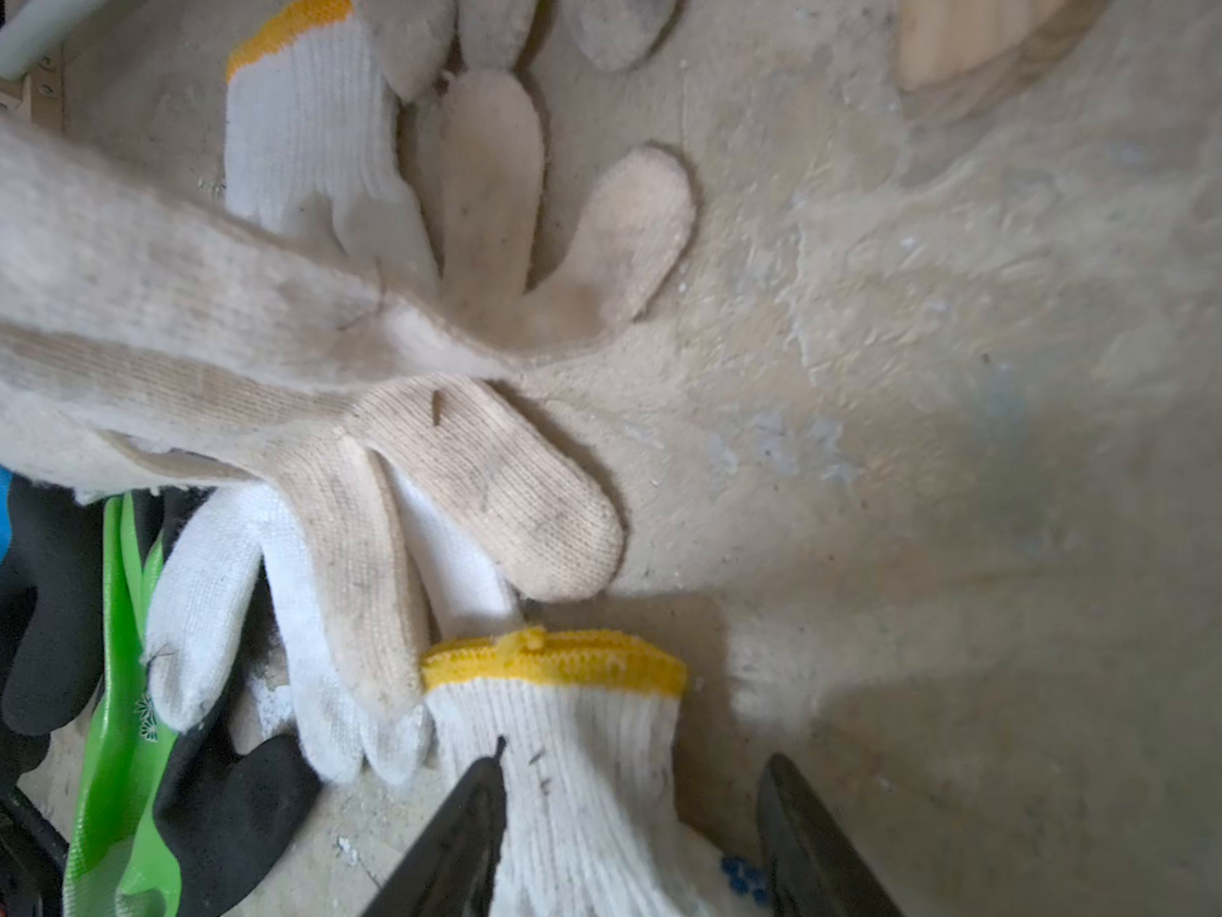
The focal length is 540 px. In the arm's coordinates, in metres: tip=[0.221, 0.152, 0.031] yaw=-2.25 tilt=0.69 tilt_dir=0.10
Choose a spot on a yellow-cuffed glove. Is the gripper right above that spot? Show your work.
Yellow-cuffed glove: at (576, 749)
Spot straight below the gripper: (645, 771)
Gap right in the picture ≈ -0.013 m
Gap up in the picture ≈ 0.003 m
Picture right, in the arm's axes = (cos(yaw), sin(yaw)) = (cos(-2.25), sin(-2.25)) = (-0.628, -0.778)
Picture up, in the arm's axes = (-sin(yaw), cos(yaw)) = (0.778, -0.628)
Move = gap right × picture right + gap up × picture up = -0.013 × (-0.628, -0.778) + 0.003 × (0.778, -0.628) = (0.010, 0.008) m
Goal = tip + move = (0.221, 0.152) + (0.010, 0.008) = (0.231, 0.160) m
Distance to move = √(0.010² + 0.008²) = 0.013 m
Lined up (within 0.02 m)? 0.013 < 0.02, so yes
